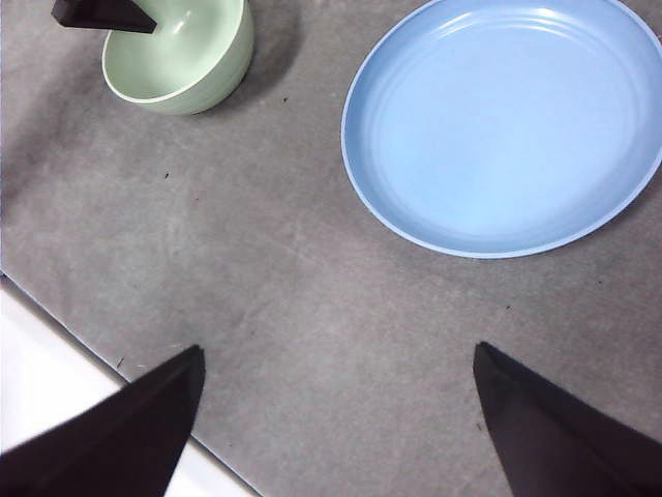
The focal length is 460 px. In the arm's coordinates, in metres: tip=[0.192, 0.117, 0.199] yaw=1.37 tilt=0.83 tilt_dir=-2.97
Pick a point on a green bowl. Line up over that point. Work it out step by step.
Green bowl: at (178, 69)
Where the gripper would land: (449, 404)
Gap right in the image ≈ -0.222 m
Gap up in the image ≈ 0.298 m
Image right, in the arm's axes = (cos(yaw), sin(yaw)) = (cos(1.37), sin(1.37)) = (0.199, 0.980)
Image up, in the arm's axes = (-sin(yaw), cos(yaw)) = (-0.980, 0.199)
Move = gap right * image right + gap up * image up = -0.222 * (0.199, 0.980) + 0.298 * (-0.980, 0.199) = (-0.336, -0.158) m
Target = tip + move = (0.192, 0.117) + (-0.336, -0.158) = (-0.144, -0.041) m
Distance to move = sqrt((-0.336)^2 + (-0.158)^2) = 0.371 m
Already lined up (within 0.02 m)? 0.371 >= 0.02, so no
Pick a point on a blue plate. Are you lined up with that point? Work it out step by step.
Blue plate: at (502, 119)
Where the gripper would land: (449, 404)
Gap right in the image ≈ 0.051 m
Gap up in the image ≈ 0.180 m
Image right, in the arm's axes = (cos(yaw), sin(yaw)) = (cos(1.37), sin(1.37)) = (0.199, 0.980)
Image up, in the arm's axes = (-sin(yaw), cos(yaw)) = (-0.980, 0.199)
Move = gap right * image right + gap up * image up = 0.051 * (0.199, 0.980) + 0.180 * (-0.980, 0.199) = (-0.166, 0.086) m
Target = tip + move = (0.192, 0.117) + (-0.166, 0.086) = (0.026, 0.203) m
Distance to move = sqrt((-0.166)^2 + 0.086^2) = 0.187 m
Lined up (within 0.02 m)? 0.187 >= 0.02, so no
